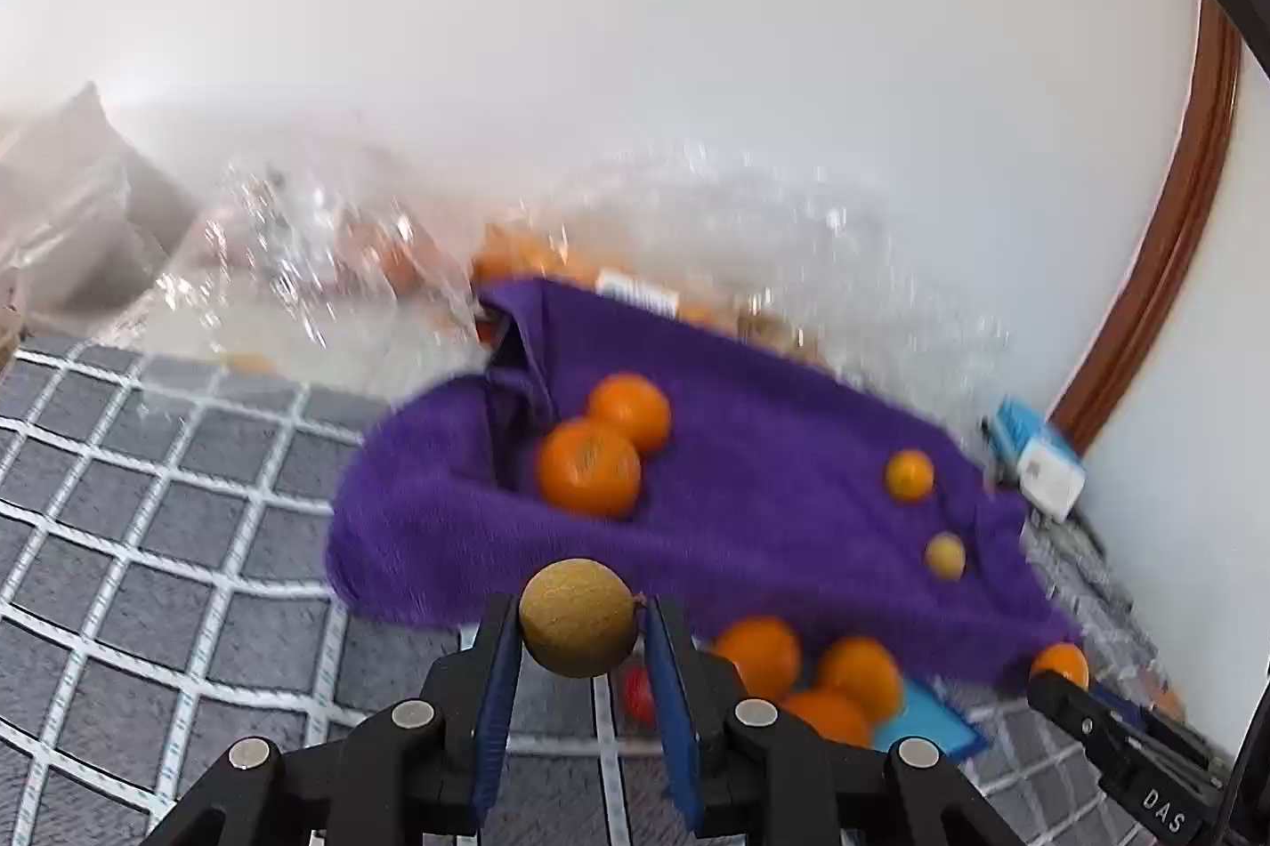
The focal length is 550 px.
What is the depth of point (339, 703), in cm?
13.3
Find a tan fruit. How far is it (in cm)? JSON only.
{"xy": [578, 619], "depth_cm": 10.8}
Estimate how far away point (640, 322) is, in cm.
32.6
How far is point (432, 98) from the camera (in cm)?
34.5
